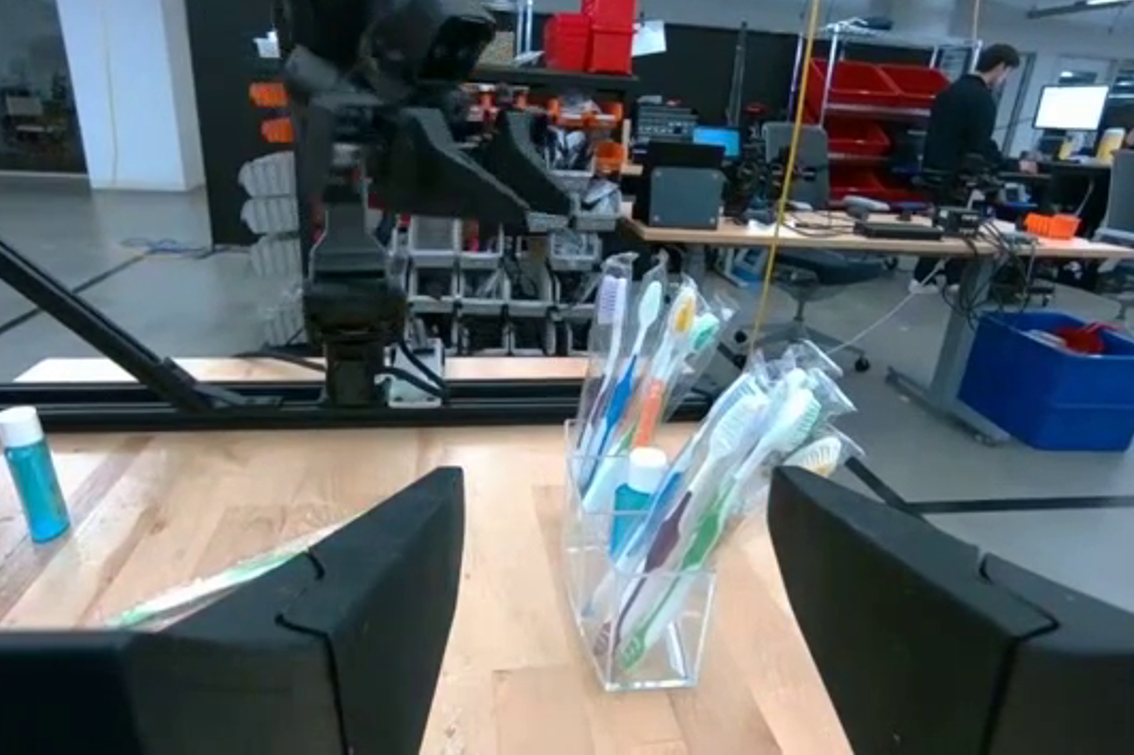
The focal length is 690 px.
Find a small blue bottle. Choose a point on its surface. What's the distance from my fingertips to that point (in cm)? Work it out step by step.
Where the fingertips would meet: at (616, 492), depth ≈ 10.9 cm
Small blue bottle: at (15, 422), depth ≈ 43.9 cm
Forward = object depth − fingertip depth = 43.9 − 10.9 = 33.0 cm
Right of the fingertips ≈ -35.6 cm
Down from the fingertips ≈ 1.2 cm
Distance = √(forward² + right² + down²) = √(33.0² + (-35.6)² + 1.2²) = 48.6 cm
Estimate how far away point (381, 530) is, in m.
0.080
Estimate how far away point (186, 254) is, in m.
4.114
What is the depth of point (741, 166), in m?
2.447
